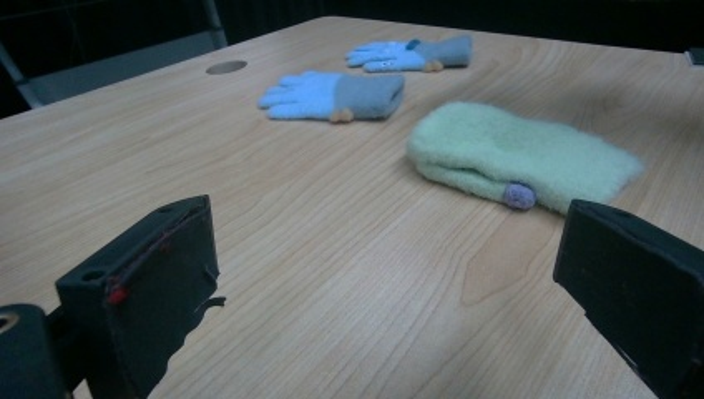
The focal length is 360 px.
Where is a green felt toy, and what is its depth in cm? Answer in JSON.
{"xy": [522, 162], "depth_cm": 19.0}
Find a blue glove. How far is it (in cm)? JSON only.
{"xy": [337, 97], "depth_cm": 29.9}
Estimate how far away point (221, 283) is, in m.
0.168
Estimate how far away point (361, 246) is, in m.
0.178
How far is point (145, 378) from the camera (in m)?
0.064
